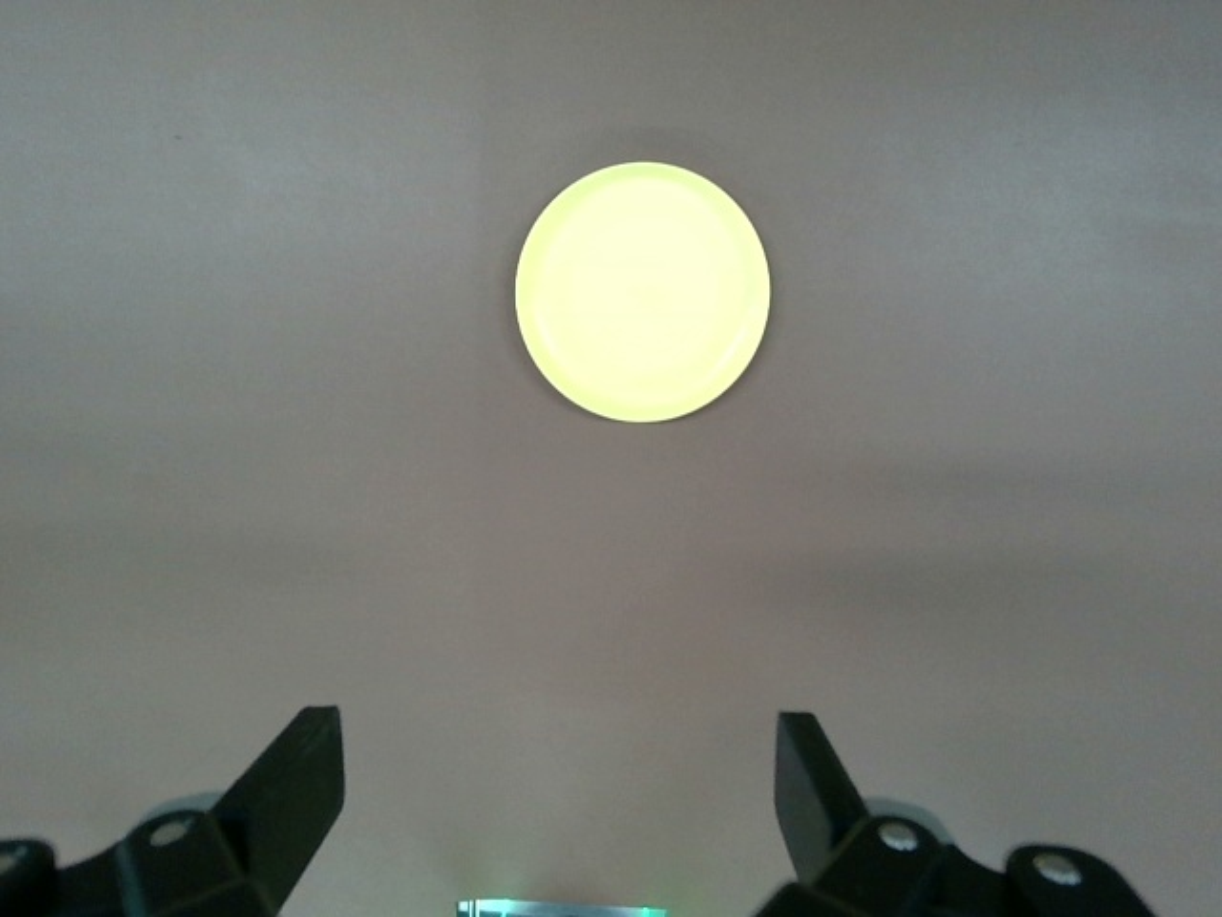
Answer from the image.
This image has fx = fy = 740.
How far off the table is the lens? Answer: Roughly 22.2 in
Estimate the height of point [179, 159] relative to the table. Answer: Roughly 0.0 in
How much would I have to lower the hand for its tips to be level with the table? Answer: Roughly 16.5 in
